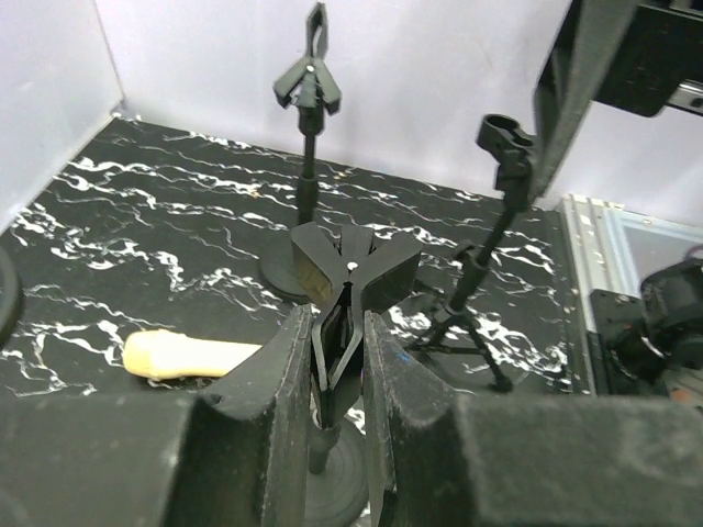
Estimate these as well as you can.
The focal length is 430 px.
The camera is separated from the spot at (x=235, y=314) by 0.492 m.
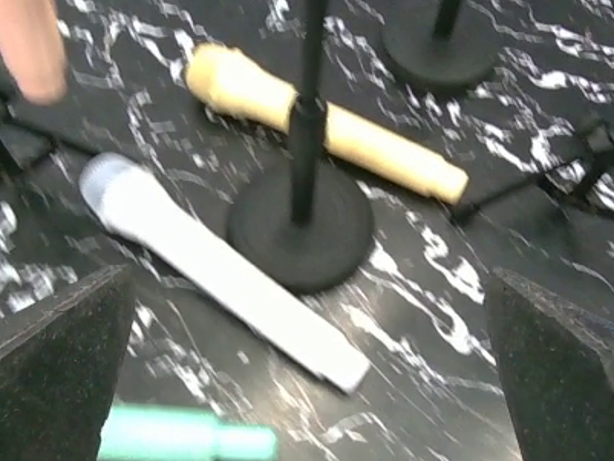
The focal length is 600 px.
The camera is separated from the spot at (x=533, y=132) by 0.502 m.
